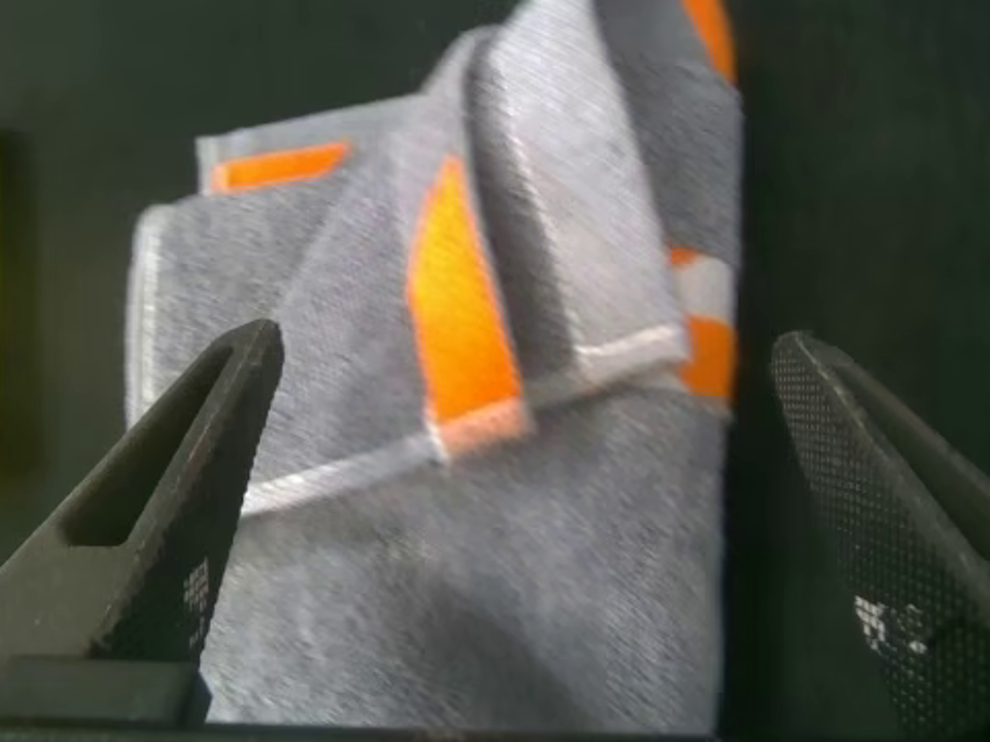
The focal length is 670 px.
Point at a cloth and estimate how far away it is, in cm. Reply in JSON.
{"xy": [477, 238], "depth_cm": 13.1}
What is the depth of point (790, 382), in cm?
11.5
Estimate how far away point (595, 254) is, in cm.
13.5
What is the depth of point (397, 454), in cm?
14.7
